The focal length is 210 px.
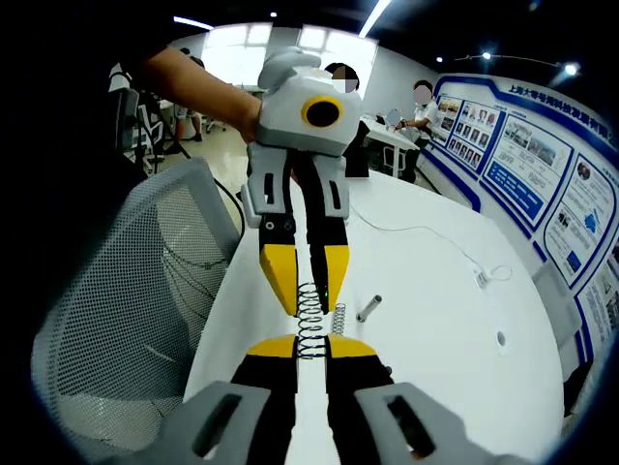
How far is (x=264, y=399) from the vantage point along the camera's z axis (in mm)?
47

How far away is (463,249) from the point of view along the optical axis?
506 millimetres

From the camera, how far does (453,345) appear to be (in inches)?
10.43

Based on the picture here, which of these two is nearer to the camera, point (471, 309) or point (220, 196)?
point (220, 196)

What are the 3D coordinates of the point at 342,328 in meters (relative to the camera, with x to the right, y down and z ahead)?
(0.042, 0.123, 0.264)

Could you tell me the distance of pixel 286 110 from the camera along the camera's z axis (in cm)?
11.7

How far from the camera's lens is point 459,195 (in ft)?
8.141

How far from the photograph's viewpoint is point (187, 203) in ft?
0.843

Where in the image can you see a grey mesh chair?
(116,320)

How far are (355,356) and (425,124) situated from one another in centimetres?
277.7

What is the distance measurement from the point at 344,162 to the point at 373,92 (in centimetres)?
466.1

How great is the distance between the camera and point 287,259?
12.9cm

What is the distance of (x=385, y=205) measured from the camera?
1.862 feet

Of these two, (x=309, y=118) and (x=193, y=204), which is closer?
(x=309, y=118)

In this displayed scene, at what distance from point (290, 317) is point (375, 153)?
0.603 m

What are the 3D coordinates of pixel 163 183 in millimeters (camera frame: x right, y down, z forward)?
(-196, -74, 209)

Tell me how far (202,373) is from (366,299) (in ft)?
0.861

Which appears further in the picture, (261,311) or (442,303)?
(442,303)
